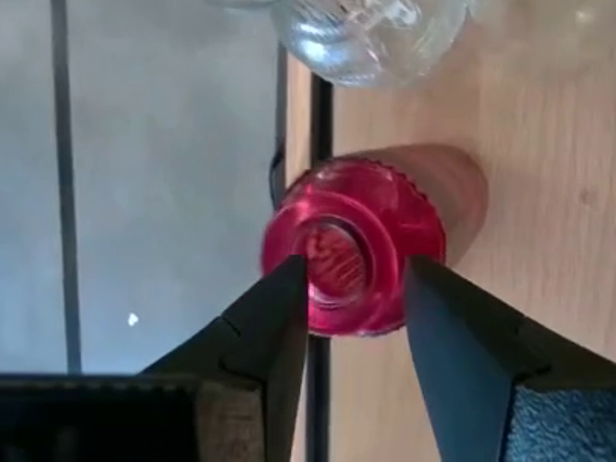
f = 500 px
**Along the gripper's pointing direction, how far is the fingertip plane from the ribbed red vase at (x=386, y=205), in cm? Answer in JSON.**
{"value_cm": 1}

